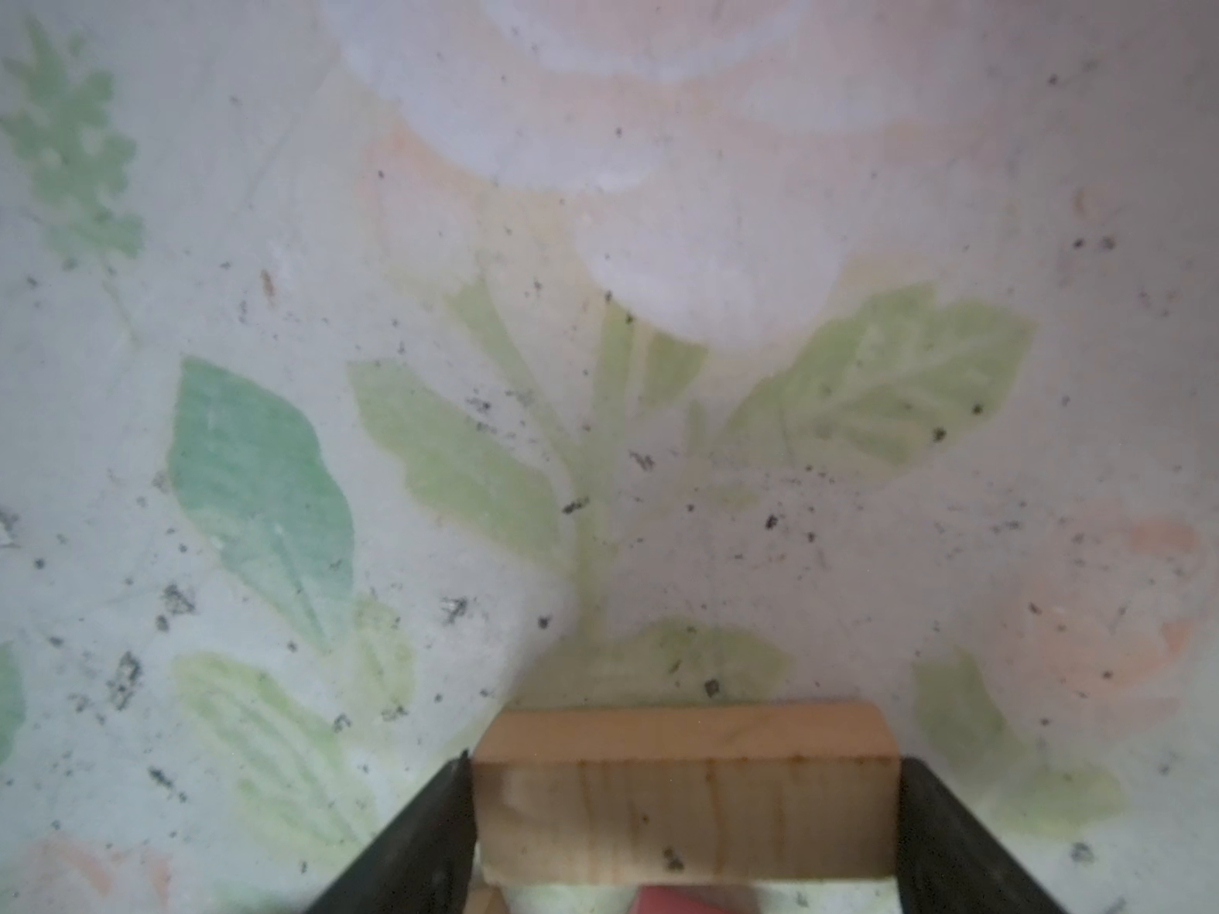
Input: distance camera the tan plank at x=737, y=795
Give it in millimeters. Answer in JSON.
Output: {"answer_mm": 88}
